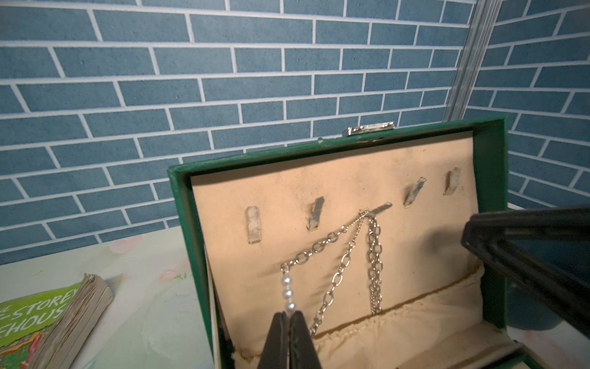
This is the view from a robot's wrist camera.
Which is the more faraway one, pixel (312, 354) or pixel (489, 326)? Pixel (489, 326).
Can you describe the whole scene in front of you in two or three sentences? An open green case with a cream lining stands on a pale surface, and a chain necklace with some pearl-like beads hangs from one of the hooks inside its lid. A folded paper or bag with green printing lies to the left, and dark gripper parts reach in from the bottom and right. Behind everything is a wall with a blue brick pattern and light mortar lines.
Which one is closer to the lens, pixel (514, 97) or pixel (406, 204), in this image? Pixel (406, 204), it seems.
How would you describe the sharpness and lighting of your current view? Slightly soft focus, fairly even lighting
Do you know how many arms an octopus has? An octopus has eight arms.
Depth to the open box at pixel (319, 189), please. Roughly 13.9 centimeters.
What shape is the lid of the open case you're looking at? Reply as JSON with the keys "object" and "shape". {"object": "case lid", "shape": "rectangular"}
